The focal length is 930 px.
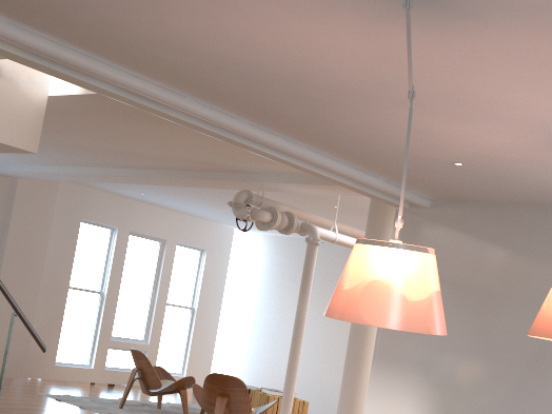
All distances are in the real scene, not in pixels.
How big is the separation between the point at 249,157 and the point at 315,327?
7488mm

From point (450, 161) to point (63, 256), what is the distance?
8900 mm

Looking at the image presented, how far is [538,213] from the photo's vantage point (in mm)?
6001

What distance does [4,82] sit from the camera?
651 centimetres

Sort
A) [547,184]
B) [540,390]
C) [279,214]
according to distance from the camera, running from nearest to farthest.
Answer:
[547,184]
[540,390]
[279,214]

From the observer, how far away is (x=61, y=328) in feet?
42.9

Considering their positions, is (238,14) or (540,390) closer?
(238,14)

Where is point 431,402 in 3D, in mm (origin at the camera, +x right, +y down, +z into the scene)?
(1008, 1279, 6163)

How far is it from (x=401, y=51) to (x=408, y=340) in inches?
133

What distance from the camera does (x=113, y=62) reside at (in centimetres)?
409

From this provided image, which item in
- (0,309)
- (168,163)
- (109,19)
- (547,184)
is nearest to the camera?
(109,19)

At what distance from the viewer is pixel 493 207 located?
6184 millimetres

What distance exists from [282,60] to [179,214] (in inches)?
447

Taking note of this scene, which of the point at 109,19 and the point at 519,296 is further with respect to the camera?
the point at 519,296

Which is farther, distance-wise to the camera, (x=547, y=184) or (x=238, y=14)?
(x=547, y=184)

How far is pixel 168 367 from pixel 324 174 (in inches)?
388

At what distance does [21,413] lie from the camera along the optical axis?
30.2ft

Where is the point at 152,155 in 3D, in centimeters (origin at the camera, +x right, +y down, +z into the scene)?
(-118, -49, 885)

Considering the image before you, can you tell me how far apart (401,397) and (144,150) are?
11.7 feet

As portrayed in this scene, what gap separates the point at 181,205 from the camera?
1377cm

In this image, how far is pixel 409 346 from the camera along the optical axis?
250 inches

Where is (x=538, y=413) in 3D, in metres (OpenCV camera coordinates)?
(1.58, 1.25, 5.74)

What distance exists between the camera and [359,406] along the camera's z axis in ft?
26.1
